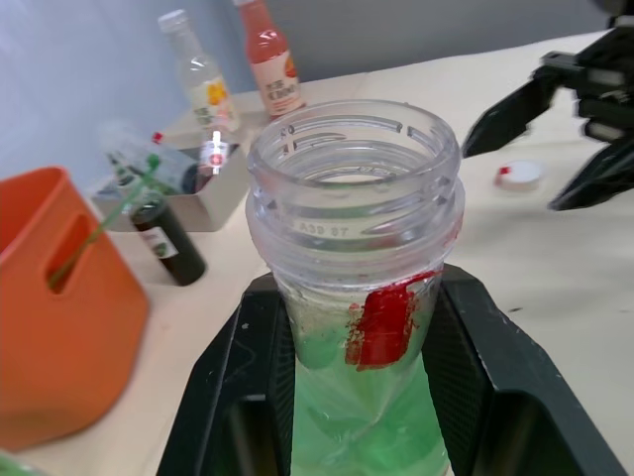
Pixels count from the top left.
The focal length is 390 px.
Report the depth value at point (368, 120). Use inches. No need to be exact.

It's roughly 3 inches from the lens.

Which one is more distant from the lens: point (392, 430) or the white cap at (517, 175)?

The more distant is the white cap at (517, 175).

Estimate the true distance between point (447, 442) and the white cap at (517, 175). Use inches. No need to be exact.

That's roughly 14 inches.

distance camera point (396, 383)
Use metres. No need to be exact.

It's roughly 0.08 metres from the lens.

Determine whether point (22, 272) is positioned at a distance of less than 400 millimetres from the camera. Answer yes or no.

Yes.

